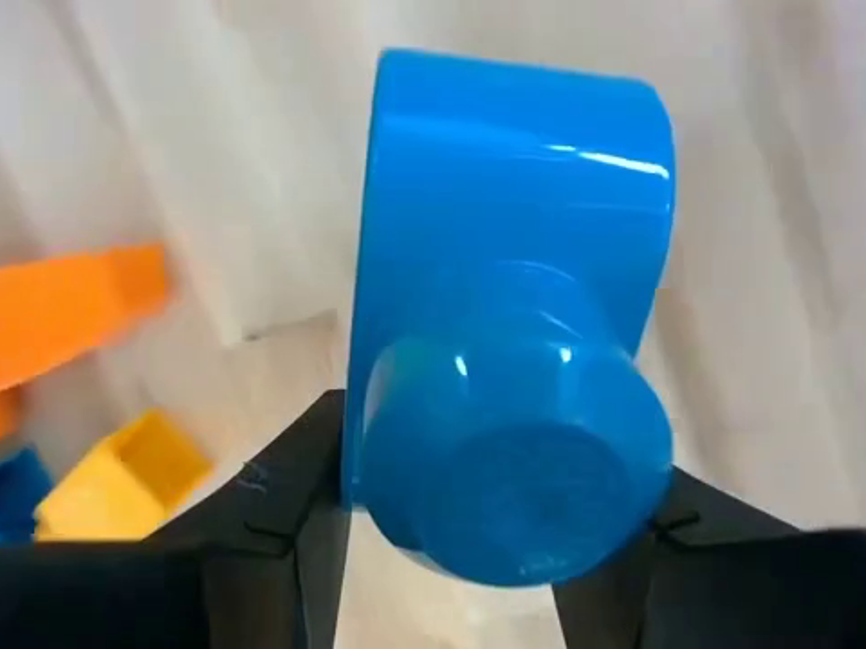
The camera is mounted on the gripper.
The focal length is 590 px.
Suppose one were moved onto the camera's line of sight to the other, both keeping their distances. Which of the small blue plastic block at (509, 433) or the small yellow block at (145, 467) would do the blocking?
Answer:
The small blue plastic block
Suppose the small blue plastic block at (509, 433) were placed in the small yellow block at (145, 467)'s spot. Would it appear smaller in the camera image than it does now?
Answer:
Yes
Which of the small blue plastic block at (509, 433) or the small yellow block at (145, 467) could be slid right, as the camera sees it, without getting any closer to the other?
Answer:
The small blue plastic block
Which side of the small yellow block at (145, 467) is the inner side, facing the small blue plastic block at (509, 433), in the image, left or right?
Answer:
Right
